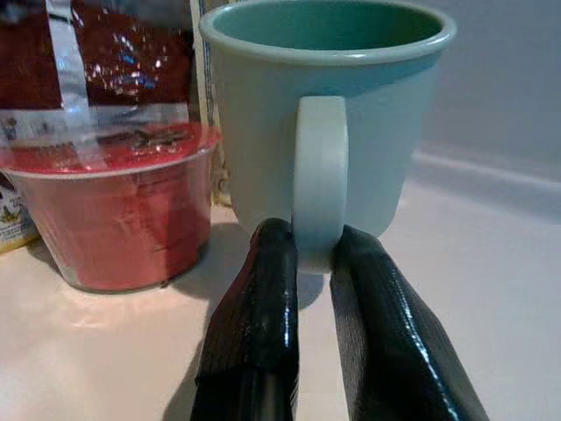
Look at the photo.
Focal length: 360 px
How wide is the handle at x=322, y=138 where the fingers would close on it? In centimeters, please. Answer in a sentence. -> The physical width of the handle at x=322, y=138 comes out to 1.3 cm.
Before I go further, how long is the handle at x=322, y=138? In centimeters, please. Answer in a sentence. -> In real life, the handle at x=322, y=138 is about 4.9 cm long.
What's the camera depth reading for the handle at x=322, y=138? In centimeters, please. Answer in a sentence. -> The distance between the lens and the handle at x=322, y=138 is 8.9 cm.
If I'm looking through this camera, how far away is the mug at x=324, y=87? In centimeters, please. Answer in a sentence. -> In this image, the depth of the mug at x=324, y=87 is roughly 10.2 cm.
